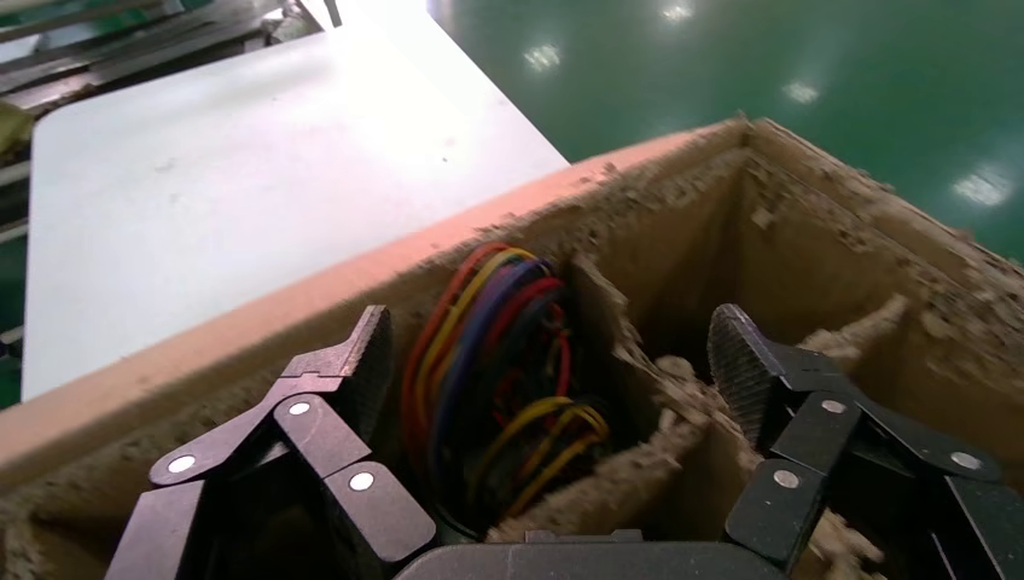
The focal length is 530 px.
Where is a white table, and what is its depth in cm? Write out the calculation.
Location: (242, 181)
Edges: (27, 260), (476, 66)
Span in the image = √((476 - 27)² + (260 - 66)²) = 489 px
Physical span ≈ 58.4 cm
Distance = focal length · physical span / span in the image = 530 · 58.4 / 489 = 63.3 cm
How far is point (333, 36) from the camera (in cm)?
82.0
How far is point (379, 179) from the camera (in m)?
0.618
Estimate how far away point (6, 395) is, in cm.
124.3
